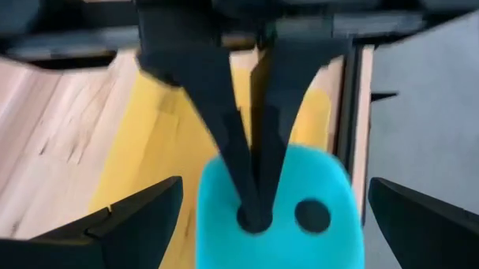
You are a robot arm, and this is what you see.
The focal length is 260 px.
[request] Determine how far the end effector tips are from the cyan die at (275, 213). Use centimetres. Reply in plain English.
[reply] Distance from the fingertips to the cyan die at (275, 213): 2.4 cm.
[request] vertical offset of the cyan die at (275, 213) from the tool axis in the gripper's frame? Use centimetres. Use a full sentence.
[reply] Move the gripper 2.2 cm down.
